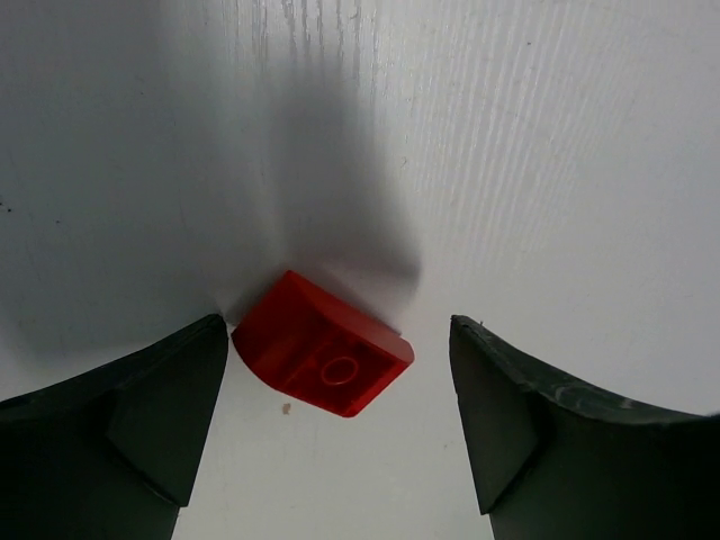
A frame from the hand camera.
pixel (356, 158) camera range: 13 centimetres
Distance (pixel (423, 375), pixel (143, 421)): 13 centimetres
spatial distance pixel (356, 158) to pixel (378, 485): 18 centimetres
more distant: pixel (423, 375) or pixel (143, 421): pixel (423, 375)
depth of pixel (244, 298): 15 centimetres
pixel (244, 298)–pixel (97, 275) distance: 4 centimetres
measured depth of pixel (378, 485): 24 centimetres
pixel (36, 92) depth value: 10 centimetres
